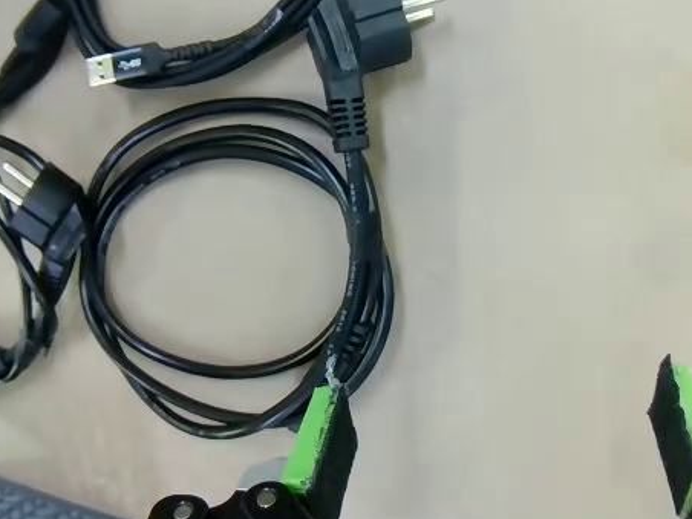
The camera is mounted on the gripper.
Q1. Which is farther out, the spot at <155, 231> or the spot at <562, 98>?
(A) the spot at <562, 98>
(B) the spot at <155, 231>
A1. B

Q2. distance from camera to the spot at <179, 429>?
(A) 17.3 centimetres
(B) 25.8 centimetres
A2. B

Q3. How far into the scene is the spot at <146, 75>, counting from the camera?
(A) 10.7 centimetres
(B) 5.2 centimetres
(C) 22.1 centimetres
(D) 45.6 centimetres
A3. C

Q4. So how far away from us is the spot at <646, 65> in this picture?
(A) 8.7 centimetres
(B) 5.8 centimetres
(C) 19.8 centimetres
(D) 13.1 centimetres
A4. C

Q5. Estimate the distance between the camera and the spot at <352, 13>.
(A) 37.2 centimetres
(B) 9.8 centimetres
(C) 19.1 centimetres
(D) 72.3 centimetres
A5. C

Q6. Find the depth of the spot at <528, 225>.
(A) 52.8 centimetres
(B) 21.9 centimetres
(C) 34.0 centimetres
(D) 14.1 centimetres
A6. B

